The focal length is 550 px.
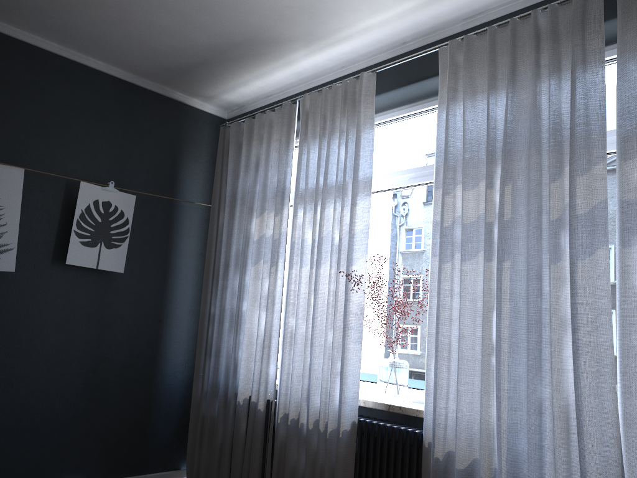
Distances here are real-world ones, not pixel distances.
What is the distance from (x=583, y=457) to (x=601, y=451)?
7 cm

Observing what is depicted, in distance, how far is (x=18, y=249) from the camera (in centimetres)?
353

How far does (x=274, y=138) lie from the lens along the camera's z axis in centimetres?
394

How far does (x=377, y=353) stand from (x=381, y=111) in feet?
5.33

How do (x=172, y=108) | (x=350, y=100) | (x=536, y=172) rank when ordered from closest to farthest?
(x=536, y=172), (x=350, y=100), (x=172, y=108)

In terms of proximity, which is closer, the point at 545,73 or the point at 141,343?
the point at 545,73

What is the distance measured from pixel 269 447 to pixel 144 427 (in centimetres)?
115

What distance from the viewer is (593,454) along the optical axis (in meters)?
2.10

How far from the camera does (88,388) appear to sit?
3.79 meters

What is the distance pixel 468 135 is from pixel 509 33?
0.52 meters

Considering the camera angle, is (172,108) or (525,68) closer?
(525,68)

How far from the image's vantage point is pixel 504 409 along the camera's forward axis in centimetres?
239

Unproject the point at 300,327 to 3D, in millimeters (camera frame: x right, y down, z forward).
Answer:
(-109, 489, 3404)

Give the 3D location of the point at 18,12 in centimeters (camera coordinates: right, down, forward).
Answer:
(-184, -144, 337)

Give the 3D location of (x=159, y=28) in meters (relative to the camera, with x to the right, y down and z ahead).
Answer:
(-0.99, -1.37, 3.45)

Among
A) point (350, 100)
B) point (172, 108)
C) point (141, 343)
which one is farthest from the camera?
point (172, 108)

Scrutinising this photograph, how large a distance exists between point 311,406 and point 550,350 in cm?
145

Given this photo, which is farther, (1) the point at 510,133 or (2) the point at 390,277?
(2) the point at 390,277

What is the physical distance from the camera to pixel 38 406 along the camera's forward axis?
11.7 feet

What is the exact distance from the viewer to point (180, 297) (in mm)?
4332

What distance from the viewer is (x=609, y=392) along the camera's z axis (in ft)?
7.01

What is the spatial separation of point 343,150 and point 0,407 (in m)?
2.65

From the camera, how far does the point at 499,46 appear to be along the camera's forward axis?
9.02 ft
